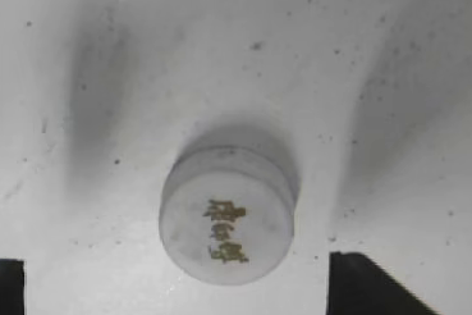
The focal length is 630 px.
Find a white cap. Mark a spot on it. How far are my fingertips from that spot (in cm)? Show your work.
Where the fingertips would meet: at (177, 303), depth ≈ 12.1 cm
White cap: at (227, 210), depth ≈ 12.9 cm
Ahead = object depth - fingertip depth = 12.9 - 12.1 = 0.8 cm
Right of the fingertips ≈ 1.0 cm
Down from the fingertips ≈ -1.7 cm
Straight-line distance = √(ahead² + right² + down²) = √(0.8² + 1.0² + (-1.7)²) = 2.1 cm
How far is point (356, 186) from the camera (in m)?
0.135
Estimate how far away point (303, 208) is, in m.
0.139
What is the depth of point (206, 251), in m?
0.134
